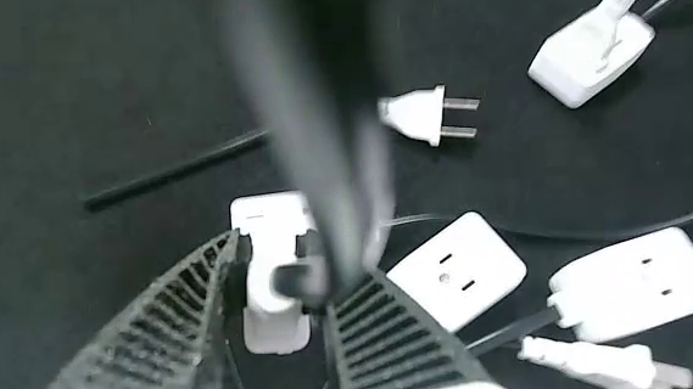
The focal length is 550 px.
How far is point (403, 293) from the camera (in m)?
0.10
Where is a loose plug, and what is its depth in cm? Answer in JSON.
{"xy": [429, 117], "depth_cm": 24.1}
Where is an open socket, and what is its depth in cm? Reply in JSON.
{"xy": [459, 270], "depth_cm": 19.5}
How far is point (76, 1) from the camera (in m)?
0.28
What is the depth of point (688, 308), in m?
0.19
